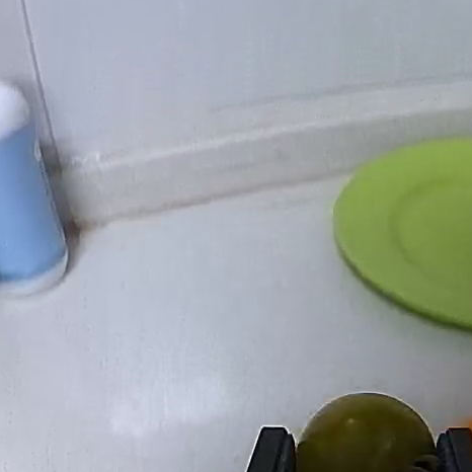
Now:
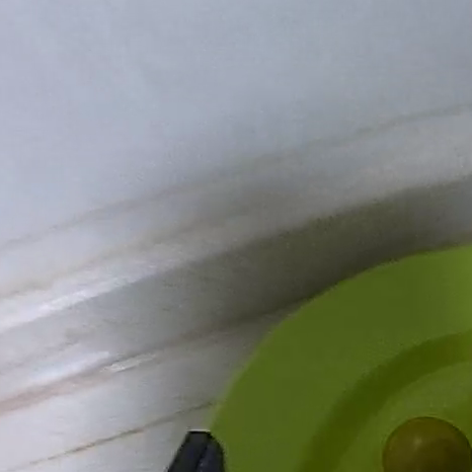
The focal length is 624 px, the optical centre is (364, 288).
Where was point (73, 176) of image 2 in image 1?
[297, 73]
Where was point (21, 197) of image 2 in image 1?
[272, 77]
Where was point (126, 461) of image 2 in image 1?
[298, 211]
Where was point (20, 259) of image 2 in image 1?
[262, 110]
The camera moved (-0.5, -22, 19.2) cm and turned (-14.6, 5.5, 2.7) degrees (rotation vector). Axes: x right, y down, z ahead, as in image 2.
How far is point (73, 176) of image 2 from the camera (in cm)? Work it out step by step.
Match in image 1: (297, 73)
Lens distortion: too large to triangulate
Depth ≈ 18.0 cm
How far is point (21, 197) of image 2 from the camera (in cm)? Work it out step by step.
Match in image 1: (272, 77)
Lens distortion: too large to triangulate
Depth ≈ 17.5 cm
